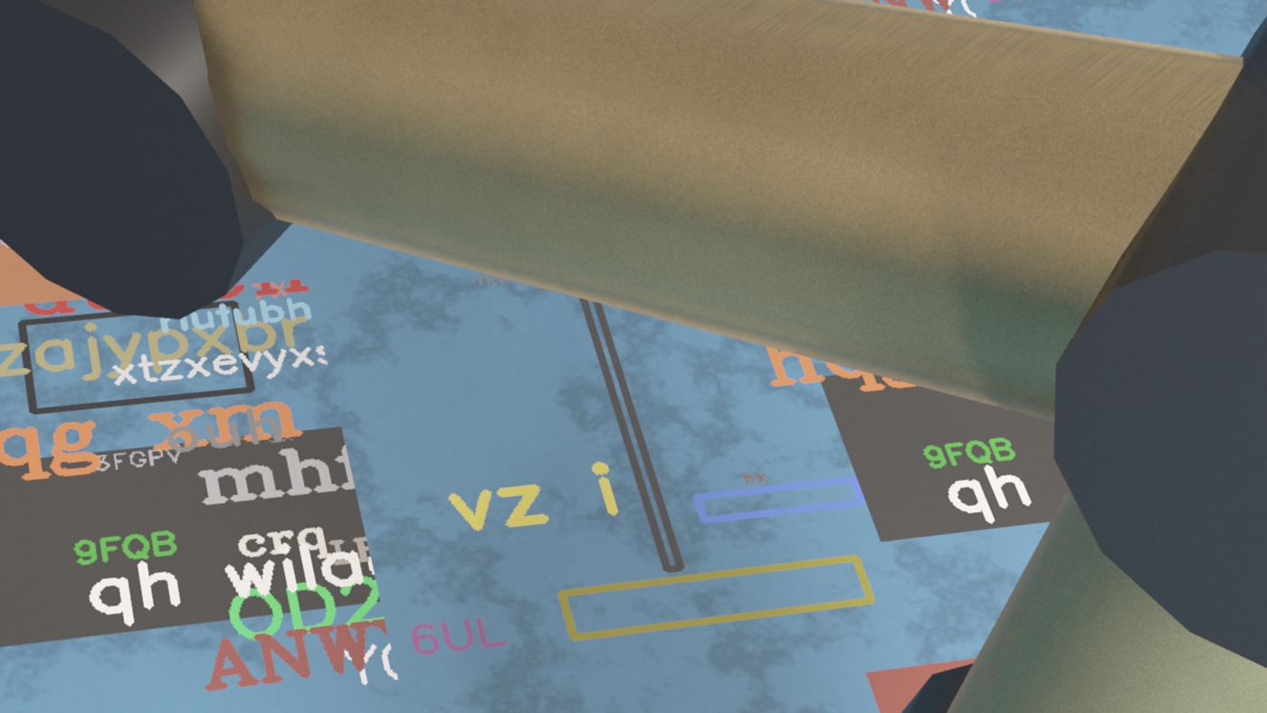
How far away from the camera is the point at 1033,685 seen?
0.587 m

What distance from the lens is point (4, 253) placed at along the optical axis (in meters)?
1.026

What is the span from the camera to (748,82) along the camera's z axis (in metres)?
0.579

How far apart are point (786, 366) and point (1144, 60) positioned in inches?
19.67

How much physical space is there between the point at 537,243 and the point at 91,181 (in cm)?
14.9

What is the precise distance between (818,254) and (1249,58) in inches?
3.68

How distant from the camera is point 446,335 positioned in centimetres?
102.2

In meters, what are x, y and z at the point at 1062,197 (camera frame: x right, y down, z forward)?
(0.079, -0.029, 0.523)

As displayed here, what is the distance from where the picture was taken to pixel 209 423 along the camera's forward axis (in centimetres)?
98.1

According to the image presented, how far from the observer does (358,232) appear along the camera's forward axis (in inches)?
27.07

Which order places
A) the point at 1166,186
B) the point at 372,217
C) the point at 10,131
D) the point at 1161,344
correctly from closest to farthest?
the point at 1161,344 → the point at 1166,186 → the point at 372,217 → the point at 10,131

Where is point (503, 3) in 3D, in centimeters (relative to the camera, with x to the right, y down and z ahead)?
(-2.9, -7.9, 63.4)

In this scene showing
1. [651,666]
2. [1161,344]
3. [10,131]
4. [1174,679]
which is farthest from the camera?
[651,666]

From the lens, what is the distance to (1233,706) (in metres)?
0.551

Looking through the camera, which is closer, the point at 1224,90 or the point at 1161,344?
the point at 1161,344

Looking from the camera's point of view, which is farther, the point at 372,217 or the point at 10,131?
the point at 10,131

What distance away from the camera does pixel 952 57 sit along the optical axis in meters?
0.556

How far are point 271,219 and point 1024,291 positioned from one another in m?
0.250

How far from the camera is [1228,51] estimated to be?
46.55 inches

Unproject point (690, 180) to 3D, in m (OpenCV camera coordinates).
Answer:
(0.012, -0.036, 0.583)

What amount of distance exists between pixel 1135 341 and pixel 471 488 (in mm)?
516

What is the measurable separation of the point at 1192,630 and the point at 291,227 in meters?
0.588
